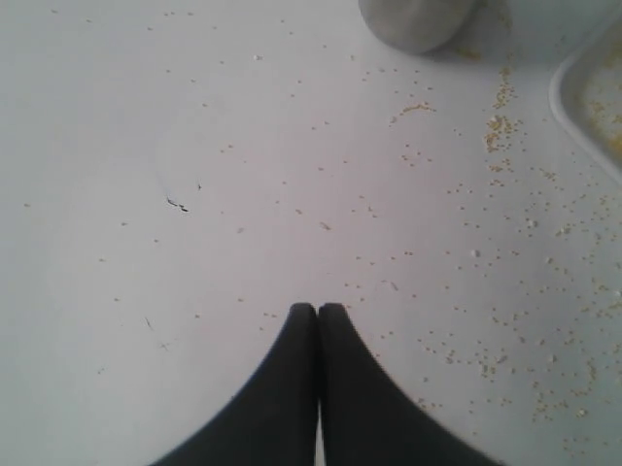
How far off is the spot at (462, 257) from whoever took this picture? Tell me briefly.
From the lens, the spot at (462, 257) is about 29.1cm away.
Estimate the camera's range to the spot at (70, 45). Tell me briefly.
The spot at (70, 45) appears at a camera distance of 30.0cm.
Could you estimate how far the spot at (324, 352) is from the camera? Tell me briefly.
From the viewpoint of this photo, the spot at (324, 352) is 9.1cm away.
